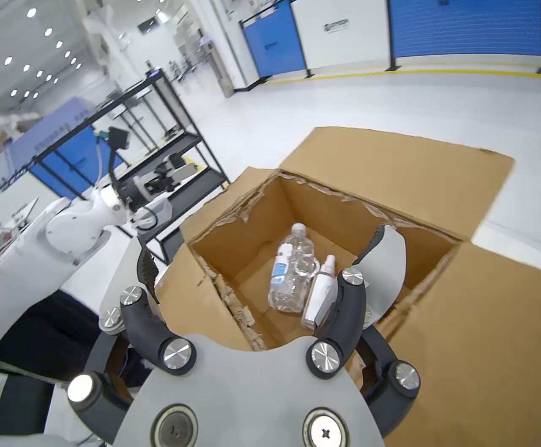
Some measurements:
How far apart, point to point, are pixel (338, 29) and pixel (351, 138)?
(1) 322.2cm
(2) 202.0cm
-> (1) 322.2cm
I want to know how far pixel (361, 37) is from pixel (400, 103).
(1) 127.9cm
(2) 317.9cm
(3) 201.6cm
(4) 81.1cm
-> (1) 127.9cm
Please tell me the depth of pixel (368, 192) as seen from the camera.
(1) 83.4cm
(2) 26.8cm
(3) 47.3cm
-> (2) 26.8cm
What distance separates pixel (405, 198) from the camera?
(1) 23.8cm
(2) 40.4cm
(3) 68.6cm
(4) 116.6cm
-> (1) 23.8cm
